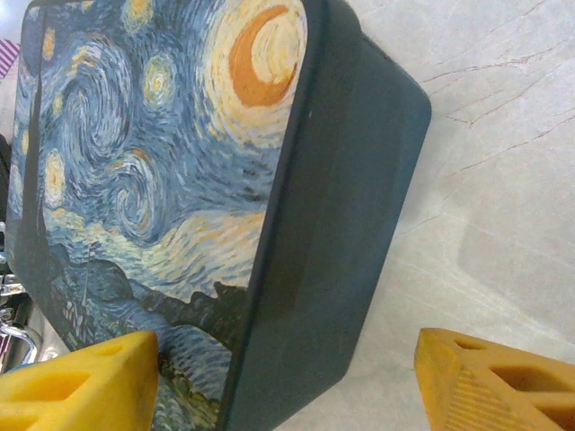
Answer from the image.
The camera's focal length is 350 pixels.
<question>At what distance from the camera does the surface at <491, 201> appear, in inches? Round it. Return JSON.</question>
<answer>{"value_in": 4}</answer>
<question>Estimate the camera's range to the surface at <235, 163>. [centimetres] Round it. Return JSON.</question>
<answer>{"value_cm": 8}</answer>
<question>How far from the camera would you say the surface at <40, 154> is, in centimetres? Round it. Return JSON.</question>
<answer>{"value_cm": 15}</answer>
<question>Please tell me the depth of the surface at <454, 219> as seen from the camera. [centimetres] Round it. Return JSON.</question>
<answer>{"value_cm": 12}</answer>
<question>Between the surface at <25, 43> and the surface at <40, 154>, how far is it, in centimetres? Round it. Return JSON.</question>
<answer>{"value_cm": 6}</answer>
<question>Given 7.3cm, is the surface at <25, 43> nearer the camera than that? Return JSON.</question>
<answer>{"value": false}</answer>
